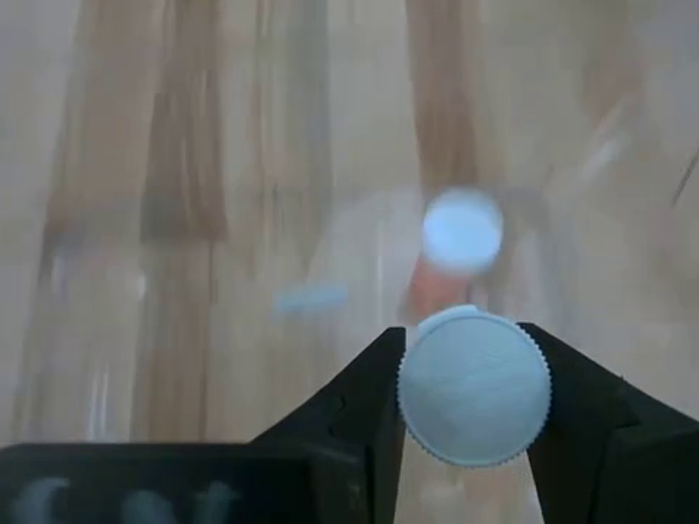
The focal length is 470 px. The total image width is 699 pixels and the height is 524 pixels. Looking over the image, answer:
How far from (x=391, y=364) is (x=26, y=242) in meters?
0.212

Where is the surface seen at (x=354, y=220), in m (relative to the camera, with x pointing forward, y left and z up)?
(0.232, -0.003, 0.020)

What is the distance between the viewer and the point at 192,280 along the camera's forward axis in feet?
0.733

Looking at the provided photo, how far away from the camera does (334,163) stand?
24.2 centimetres

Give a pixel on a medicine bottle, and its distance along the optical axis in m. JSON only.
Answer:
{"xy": [474, 384], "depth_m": 0.076}

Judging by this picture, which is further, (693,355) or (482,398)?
(693,355)

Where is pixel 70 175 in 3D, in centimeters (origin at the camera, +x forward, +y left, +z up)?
(24.1, 13.3, 4.2)

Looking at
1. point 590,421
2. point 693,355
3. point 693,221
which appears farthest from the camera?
point 693,221

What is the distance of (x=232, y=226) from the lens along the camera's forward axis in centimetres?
23.2

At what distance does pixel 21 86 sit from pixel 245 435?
0.212 meters

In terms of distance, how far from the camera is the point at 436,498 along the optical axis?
0.192 metres

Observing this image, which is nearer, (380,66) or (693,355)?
(693,355)

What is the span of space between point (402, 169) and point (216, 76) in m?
0.112

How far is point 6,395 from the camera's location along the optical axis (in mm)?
209

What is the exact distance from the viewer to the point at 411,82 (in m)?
0.258

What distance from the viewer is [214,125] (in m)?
0.250

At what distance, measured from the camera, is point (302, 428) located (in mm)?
64

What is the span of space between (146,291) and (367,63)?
165 millimetres
